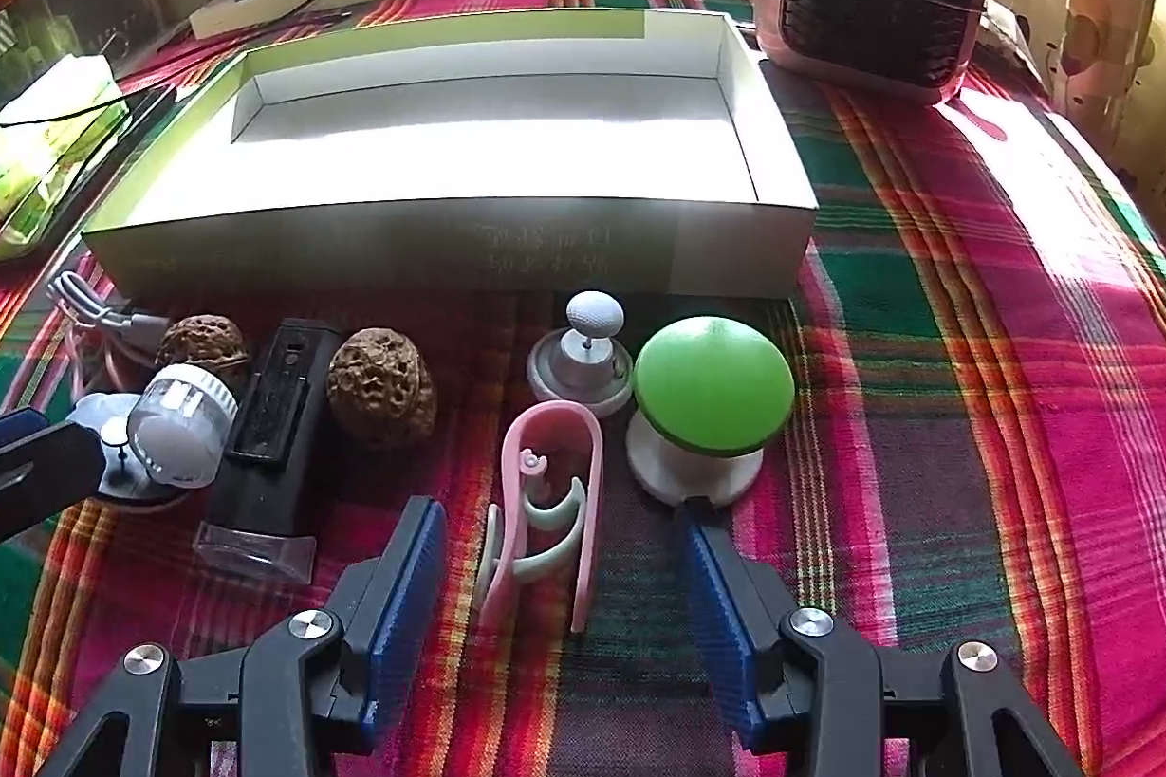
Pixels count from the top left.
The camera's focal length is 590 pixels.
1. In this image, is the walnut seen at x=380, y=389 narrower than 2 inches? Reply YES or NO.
YES
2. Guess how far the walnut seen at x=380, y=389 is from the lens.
about 5.1 inches
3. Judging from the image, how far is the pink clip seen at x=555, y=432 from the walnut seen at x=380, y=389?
about 1.6 inches
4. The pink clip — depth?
about 4.9 inches
